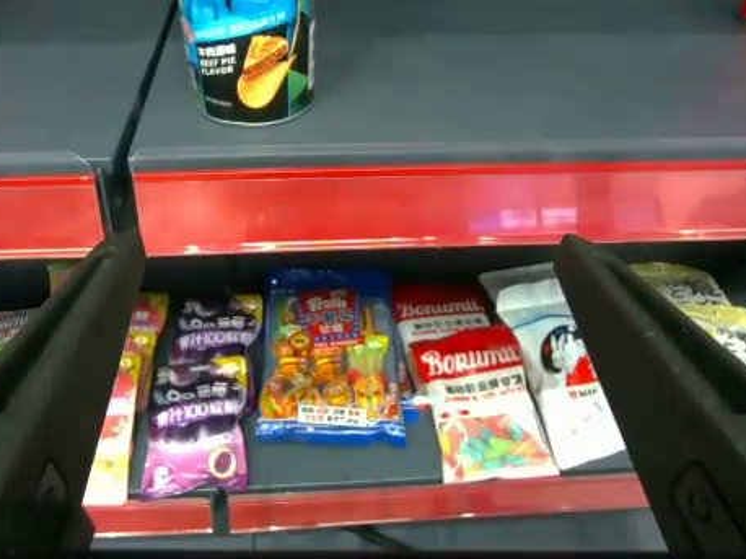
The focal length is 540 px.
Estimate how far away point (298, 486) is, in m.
0.547
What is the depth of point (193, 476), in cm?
54.0
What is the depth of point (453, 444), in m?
0.569
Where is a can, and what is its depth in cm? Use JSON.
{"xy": [246, 10], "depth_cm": 23.2}
